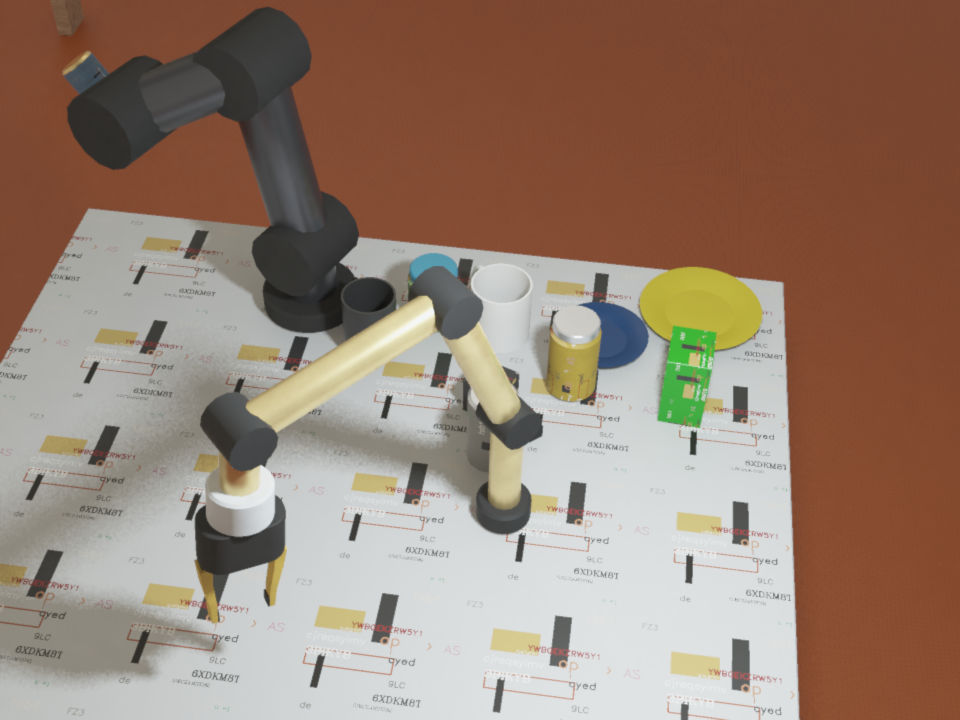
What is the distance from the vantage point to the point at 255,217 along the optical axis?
3.395 metres

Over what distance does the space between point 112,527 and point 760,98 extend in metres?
2.697

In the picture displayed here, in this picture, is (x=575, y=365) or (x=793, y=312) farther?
(x=793, y=312)

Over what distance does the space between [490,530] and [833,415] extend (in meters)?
1.484

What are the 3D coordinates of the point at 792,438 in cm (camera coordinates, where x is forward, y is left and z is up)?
(288.8, -68.9, -17.3)

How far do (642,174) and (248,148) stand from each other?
6.388 ft

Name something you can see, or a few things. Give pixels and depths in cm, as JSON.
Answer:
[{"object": "mug", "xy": [504, 317], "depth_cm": 186.8}, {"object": "box", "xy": [687, 376], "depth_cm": 175.6}]

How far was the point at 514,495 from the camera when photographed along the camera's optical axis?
1.654 meters

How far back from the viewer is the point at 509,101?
3.796 metres

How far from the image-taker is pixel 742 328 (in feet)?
6.396

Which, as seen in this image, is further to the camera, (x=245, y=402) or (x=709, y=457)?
(x=709, y=457)

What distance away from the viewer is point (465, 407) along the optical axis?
71.99 inches

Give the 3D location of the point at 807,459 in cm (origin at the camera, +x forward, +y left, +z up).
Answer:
(284.5, -71.1, -21.6)

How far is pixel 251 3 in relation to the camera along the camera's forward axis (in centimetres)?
415.5

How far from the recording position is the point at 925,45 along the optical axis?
4.061 meters

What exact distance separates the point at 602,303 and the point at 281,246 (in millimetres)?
489

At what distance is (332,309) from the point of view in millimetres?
1925

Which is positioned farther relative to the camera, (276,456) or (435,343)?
(435,343)
